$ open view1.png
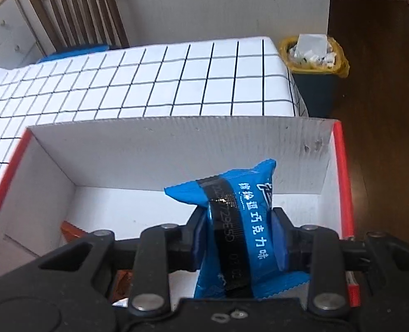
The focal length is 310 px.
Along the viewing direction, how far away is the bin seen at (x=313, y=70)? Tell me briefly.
It's 1004 mm away.
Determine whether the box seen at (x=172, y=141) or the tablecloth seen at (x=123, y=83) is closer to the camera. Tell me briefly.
That's the box.
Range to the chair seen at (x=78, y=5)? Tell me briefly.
I'd estimate 1007 mm.
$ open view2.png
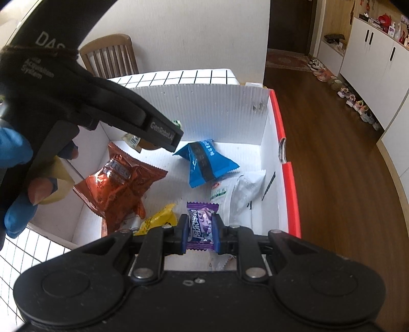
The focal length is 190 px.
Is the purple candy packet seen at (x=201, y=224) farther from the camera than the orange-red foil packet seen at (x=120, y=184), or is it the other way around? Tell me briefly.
The orange-red foil packet is the more distant one.
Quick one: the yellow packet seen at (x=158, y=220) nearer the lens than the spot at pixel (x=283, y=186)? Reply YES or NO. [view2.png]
NO
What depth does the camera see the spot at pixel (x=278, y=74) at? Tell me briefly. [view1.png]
Depth: 377 mm.
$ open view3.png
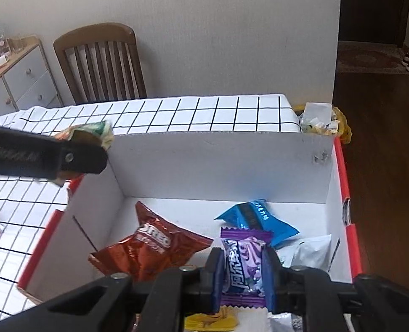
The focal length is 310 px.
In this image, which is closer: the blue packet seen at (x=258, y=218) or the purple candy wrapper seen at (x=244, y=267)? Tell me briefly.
Should be the purple candy wrapper.
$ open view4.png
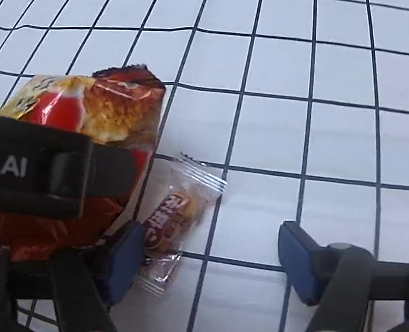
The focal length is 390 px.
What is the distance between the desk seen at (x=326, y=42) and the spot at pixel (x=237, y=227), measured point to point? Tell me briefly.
About 126 mm apart.
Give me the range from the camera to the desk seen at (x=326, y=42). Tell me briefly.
Roughly 221 mm from the viewpoint.
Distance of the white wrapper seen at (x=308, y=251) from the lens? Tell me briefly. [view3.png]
Approximately 278 mm.
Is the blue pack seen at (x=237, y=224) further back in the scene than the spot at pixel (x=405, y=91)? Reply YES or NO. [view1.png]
NO
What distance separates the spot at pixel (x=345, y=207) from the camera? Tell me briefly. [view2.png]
The camera is 917 mm from the spot at pixel (x=345, y=207).
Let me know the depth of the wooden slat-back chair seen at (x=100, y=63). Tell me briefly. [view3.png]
I'd say 1224 mm.
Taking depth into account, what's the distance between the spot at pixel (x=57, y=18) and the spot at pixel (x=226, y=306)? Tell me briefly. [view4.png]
Approximately 231 mm.
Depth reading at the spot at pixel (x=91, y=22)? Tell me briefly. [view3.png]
1128 mm or so.
